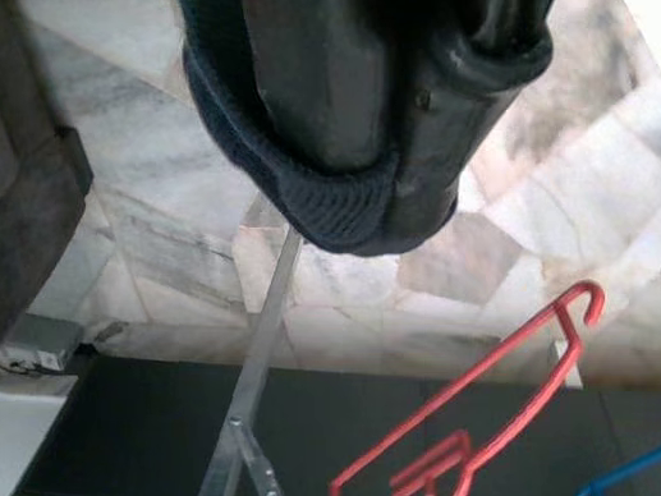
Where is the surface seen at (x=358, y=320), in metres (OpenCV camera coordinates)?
(0.068, 0.173, 1.225)

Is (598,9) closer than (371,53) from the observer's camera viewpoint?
No

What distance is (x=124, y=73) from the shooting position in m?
0.897

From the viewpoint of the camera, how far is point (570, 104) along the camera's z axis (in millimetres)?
867

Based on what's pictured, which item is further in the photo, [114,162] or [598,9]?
[114,162]

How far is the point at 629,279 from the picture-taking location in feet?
3.489

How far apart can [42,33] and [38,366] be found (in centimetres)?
83.7

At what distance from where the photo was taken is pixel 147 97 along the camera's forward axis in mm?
919

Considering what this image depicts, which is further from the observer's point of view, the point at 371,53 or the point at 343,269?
the point at 343,269

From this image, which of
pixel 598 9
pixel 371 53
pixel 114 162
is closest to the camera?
pixel 371 53

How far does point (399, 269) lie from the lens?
3.672 ft

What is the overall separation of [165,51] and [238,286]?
0.534 meters

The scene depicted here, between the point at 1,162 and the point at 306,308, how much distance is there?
69.3cm

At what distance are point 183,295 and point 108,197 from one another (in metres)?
0.293

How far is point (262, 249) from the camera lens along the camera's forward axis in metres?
1.116

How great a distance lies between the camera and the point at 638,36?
0.792m

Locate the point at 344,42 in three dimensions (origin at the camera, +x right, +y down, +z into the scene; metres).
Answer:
(0.002, -0.032, 0.080)

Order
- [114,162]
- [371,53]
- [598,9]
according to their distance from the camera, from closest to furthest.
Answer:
1. [371,53]
2. [598,9]
3. [114,162]

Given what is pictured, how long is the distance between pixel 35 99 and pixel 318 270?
0.621 meters

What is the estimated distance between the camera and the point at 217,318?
4.130 feet

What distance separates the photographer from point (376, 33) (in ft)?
0.264

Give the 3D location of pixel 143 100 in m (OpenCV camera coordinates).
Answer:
(-0.336, -0.267, 0.923)

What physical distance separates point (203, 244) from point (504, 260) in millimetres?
650
